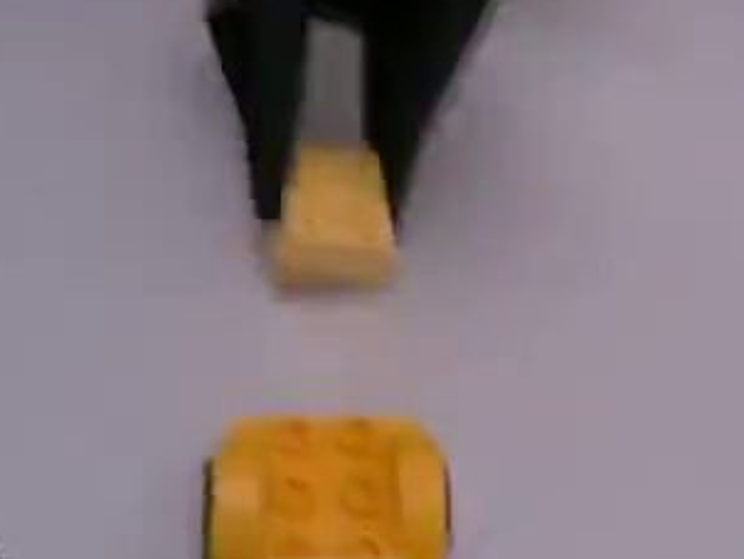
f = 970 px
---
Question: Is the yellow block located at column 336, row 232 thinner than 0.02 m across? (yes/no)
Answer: no

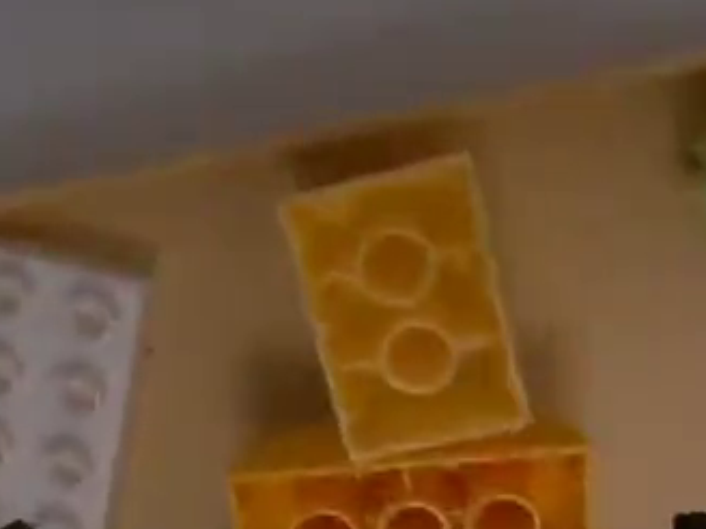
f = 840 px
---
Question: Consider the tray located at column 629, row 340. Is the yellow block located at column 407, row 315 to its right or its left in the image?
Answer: left

